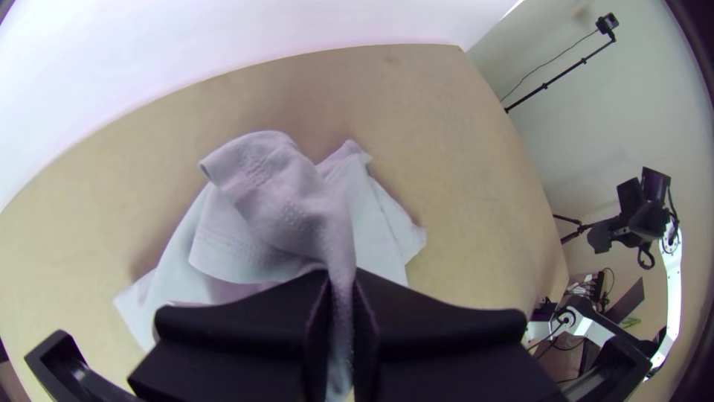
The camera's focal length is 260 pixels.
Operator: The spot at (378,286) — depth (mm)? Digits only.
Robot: 72
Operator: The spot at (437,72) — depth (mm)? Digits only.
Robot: 468
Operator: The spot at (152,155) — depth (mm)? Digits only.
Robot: 241
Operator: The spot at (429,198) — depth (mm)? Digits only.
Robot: 369
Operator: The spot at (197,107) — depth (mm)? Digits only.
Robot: 275
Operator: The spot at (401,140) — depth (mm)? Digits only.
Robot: 376
